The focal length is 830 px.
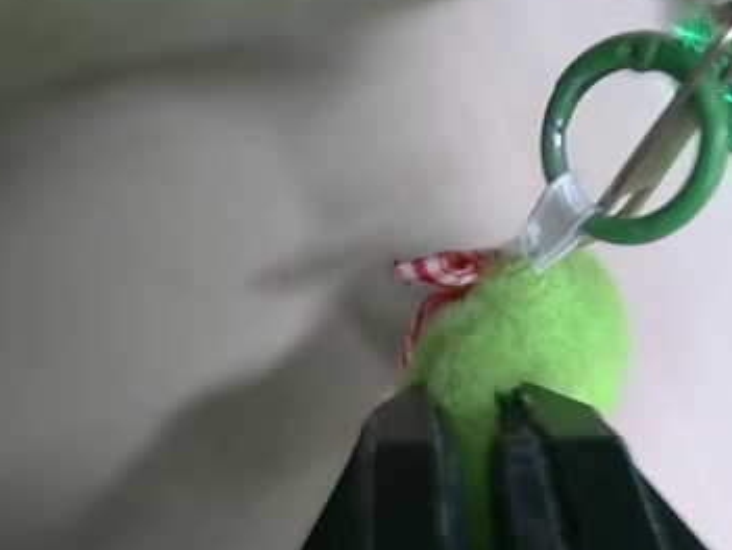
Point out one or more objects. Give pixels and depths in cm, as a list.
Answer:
- green plush keychain (551, 326): 9.5 cm

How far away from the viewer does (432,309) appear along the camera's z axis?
9.8cm

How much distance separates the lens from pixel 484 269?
9.9 cm

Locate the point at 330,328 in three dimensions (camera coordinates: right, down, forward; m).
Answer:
(-0.005, 0.008, 0.122)

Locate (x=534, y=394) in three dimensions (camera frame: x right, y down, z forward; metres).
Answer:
(0.018, 0.013, 0.087)

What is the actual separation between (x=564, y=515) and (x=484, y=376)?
2.4cm

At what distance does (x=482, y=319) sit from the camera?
0.09 m

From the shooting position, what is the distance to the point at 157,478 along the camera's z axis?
92mm

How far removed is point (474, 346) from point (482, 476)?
0.056 ft

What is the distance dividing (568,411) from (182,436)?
0.147 ft

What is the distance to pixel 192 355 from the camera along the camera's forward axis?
104 mm

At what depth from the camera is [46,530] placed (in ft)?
0.27

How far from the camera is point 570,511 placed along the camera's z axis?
67mm

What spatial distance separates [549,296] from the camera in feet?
0.32
